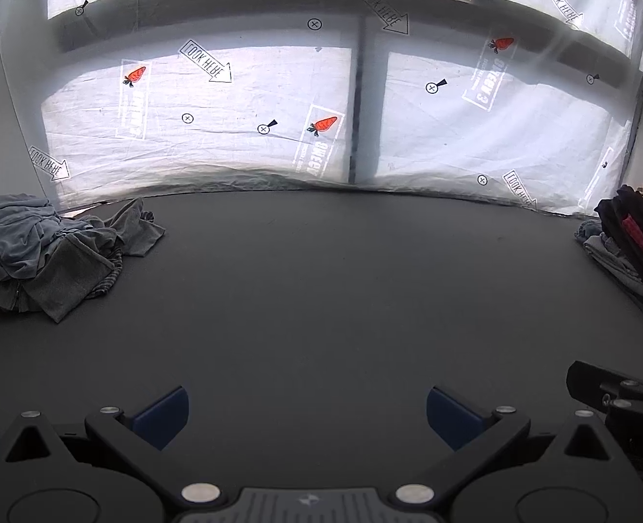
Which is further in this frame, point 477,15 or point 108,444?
point 477,15

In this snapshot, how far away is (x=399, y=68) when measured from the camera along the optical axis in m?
0.763

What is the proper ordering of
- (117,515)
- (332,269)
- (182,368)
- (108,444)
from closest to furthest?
1. (117,515)
2. (108,444)
3. (182,368)
4. (332,269)

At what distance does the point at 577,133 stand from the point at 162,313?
114.0 centimetres

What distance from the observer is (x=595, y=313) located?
57.3 cm

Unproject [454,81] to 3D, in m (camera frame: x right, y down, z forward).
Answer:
(0.329, -0.451, 0.772)

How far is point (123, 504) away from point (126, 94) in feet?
3.261

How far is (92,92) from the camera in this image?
747 millimetres

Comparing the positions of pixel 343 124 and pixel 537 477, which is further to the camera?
pixel 343 124

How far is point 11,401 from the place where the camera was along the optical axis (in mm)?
357

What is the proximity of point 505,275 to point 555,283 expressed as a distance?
0.422 ft

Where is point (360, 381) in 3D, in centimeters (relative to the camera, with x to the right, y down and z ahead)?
(5.2, 15.4, 44.8)

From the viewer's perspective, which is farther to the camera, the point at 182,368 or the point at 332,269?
the point at 332,269

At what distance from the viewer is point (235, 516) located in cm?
4.9

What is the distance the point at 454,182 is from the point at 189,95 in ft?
2.428

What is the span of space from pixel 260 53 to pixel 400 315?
66.3 centimetres

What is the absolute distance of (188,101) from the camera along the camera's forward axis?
81.2cm

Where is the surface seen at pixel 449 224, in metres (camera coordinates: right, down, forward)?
(0.305, -0.093, 0.825)

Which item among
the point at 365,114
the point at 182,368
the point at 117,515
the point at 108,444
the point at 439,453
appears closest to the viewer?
the point at 117,515

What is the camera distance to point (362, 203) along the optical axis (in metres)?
0.888

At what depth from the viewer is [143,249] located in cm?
68.4

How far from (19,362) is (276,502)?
2.026ft

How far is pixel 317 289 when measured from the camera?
601 millimetres
